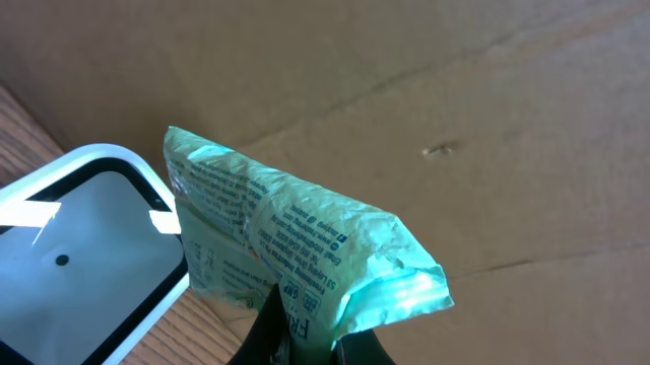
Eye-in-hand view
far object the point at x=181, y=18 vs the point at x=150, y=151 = point at x=150, y=151
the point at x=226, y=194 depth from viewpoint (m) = 0.097
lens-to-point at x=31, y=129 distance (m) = 0.207
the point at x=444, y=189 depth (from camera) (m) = 0.191
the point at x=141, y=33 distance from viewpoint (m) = 0.178
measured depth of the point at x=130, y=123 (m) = 0.209
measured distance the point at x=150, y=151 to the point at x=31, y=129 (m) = 0.073
